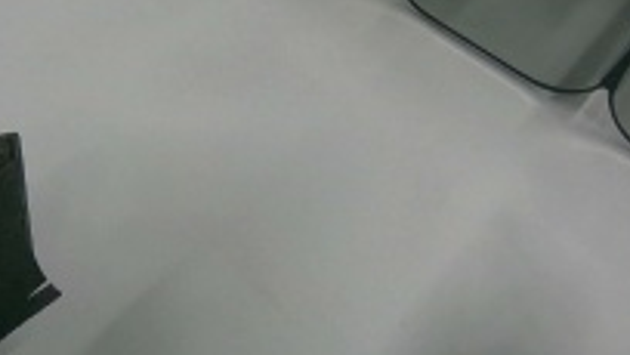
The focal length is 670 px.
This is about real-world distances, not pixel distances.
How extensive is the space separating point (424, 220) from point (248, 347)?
4.4 cm

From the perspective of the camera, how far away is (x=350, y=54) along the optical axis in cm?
16.0

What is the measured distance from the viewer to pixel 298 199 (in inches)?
5.28

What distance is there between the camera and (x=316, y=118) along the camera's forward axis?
5.78 inches

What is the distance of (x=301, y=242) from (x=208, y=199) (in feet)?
0.065

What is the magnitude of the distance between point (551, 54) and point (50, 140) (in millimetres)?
119

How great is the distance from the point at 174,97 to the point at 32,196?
0.120ft

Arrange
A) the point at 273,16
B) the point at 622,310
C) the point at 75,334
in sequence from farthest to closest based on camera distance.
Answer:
the point at 273,16
the point at 622,310
the point at 75,334

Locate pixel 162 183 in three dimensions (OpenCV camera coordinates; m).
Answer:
(-0.030, 0.001, 0.131)

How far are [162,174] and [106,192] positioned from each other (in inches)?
0.45

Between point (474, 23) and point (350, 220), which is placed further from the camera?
point (474, 23)

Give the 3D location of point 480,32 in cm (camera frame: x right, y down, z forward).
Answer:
(4.1, -3.7, 16.9)

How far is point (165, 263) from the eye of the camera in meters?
0.121

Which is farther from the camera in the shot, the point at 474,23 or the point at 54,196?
the point at 474,23

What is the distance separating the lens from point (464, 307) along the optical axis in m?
0.127

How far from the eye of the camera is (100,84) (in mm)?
142

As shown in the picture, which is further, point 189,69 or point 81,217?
point 189,69

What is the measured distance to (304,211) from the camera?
13.3 centimetres

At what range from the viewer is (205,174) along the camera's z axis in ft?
0.438

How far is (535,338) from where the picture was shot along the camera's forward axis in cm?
12.6

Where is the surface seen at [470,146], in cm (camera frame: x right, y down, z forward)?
(3.4, -0.7, 15.0)

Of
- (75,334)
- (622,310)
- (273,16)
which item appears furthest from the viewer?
(273,16)

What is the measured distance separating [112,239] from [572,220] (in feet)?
0.305
